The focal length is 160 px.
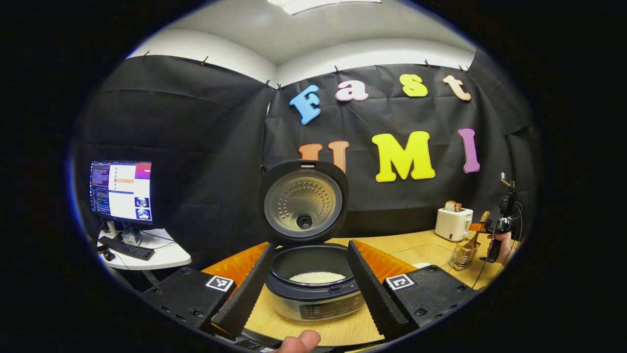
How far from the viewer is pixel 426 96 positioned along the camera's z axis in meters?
0.609

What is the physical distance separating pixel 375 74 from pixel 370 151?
62.6cm

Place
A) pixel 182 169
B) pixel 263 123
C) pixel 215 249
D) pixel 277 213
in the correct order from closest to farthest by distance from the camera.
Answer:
pixel 277 213
pixel 182 169
pixel 215 249
pixel 263 123

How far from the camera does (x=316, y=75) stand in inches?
38.03

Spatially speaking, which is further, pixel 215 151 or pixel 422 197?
pixel 215 151

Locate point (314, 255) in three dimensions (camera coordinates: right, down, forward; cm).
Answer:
(0.6, 22.5, 35.2)

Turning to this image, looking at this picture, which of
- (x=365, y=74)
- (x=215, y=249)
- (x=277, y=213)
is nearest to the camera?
(x=277, y=213)

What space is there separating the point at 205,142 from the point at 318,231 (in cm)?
78.5

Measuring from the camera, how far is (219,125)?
758 mm

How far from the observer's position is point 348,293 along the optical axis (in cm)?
16.7

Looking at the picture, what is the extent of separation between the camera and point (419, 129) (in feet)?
2.127

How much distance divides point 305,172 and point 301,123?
2.506 ft

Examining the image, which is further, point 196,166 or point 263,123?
point 263,123

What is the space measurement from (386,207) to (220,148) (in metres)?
0.986

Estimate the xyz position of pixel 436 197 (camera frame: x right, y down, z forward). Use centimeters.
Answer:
(64.1, 11.7, 61.1)

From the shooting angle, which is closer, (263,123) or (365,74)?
(365,74)

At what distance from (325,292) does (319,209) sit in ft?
0.754

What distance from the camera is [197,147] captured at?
0.661 m

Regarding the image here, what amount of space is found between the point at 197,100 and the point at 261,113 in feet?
1.637

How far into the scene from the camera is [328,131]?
90.1 cm

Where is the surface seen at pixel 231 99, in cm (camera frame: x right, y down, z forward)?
(-52.3, -58.3, 80.3)

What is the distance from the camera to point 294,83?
1.022 meters

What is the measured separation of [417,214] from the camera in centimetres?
66.2
